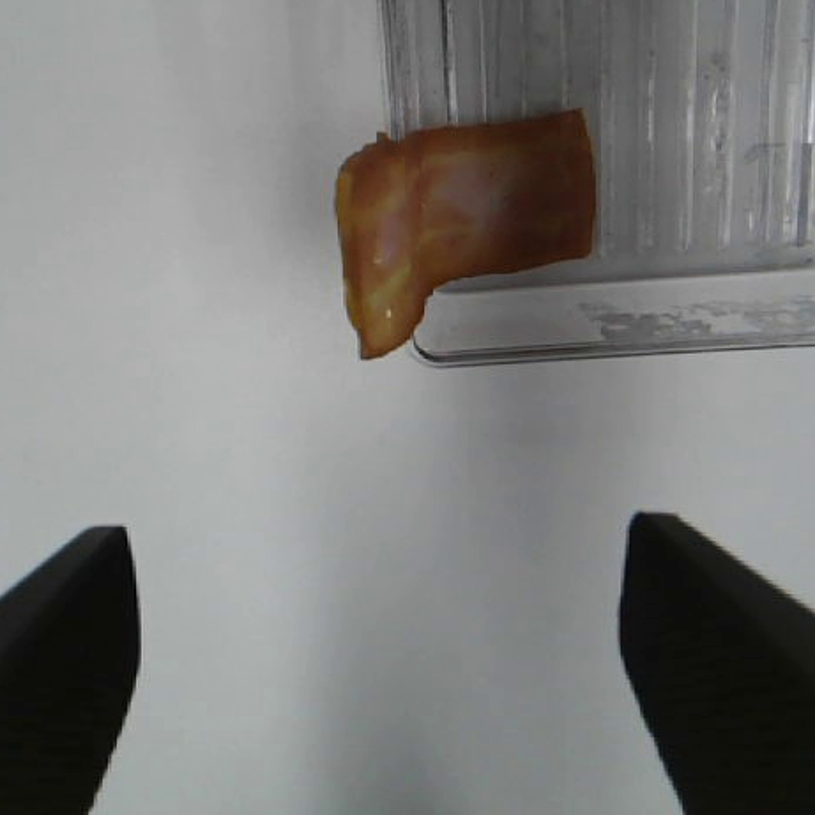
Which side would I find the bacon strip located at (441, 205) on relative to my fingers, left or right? right
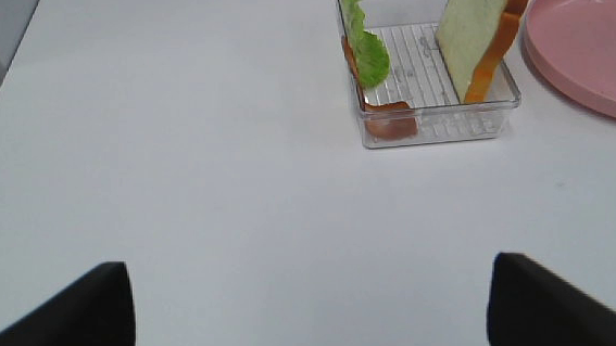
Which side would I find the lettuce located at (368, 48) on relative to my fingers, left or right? right
